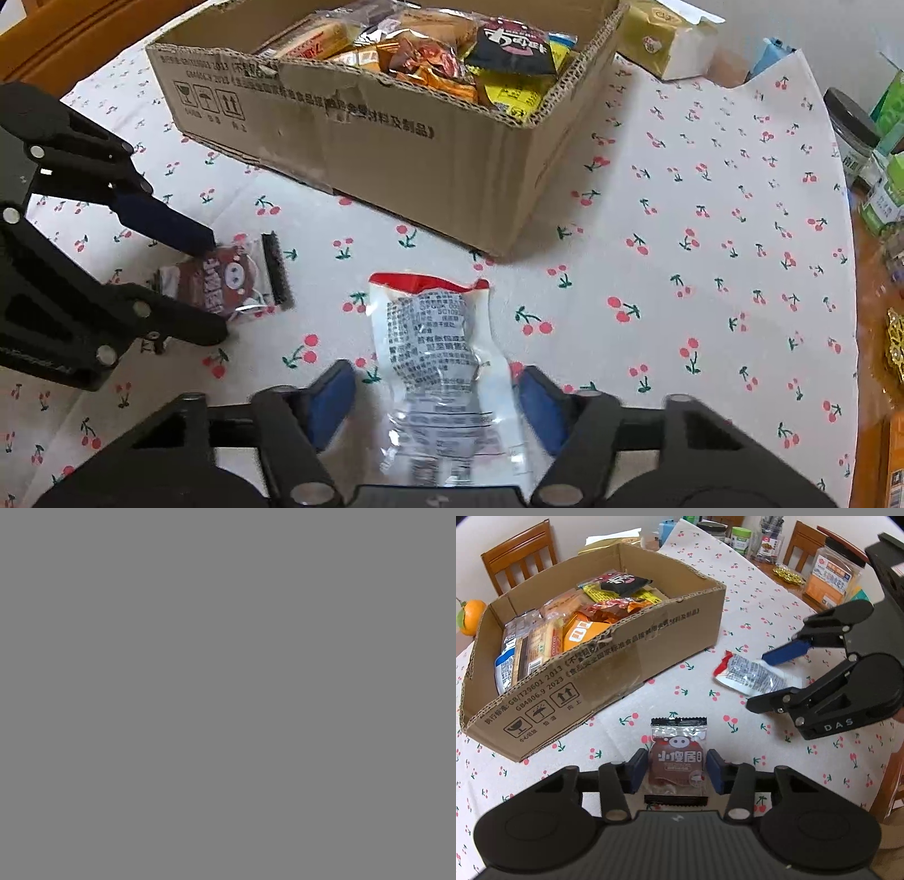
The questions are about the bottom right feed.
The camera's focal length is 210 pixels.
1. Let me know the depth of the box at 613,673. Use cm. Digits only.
15.9
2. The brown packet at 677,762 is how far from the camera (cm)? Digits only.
14.6
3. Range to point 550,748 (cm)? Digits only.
16.5
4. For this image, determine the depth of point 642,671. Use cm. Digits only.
18.3
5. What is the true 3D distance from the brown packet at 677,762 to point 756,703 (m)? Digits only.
0.087
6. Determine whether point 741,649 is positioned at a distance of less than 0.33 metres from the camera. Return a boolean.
true
